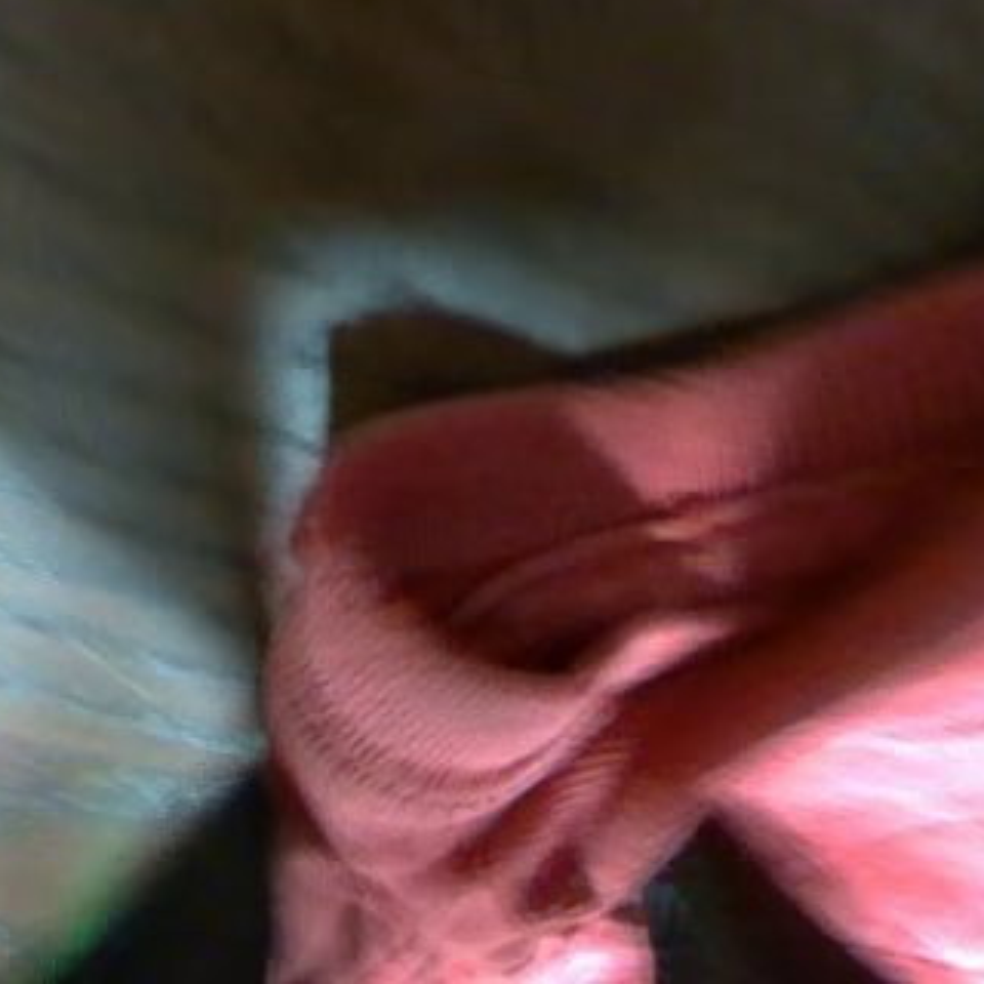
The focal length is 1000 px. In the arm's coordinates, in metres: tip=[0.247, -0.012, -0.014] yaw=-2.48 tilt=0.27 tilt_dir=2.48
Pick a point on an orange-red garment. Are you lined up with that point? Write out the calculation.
Orange-red garment: at (939, 595)
Where the gripper would land: (448, 785)
Error right in the image ≈ 0.036 m
Error up in the image ≈ 0.032 m
Image right, in the arm's axes = (cos(yaw), sin(yaw)) = (cos(-2.48), sin(-2.48)) = (-0.789, -0.614)
Image up, in the arm's axes = (-sin(yaw), cos(yaw)) = (0.614, -0.789)
Move = error right × image right + error up × image up = 0.036 × (-0.789, -0.614) + 0.032 × (0.614, -0.789) = (-0.009, -0.047) m
New position = tip + move = (0.247, -0.012) + (-0.009, -0.047) = (0.238, -0.059) m
Distance to move = √((-0.009)² + (-0.047)²) = 0.048 m
Lined up (within 0.02 m)? 0.048 ≥ 0.02, so no
